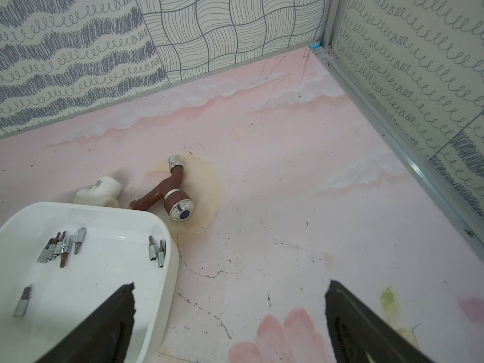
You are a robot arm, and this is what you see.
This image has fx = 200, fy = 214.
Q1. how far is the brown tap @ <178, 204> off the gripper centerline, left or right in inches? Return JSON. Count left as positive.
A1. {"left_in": 2.7}

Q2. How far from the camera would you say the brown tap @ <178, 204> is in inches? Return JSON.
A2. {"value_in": 11.0}

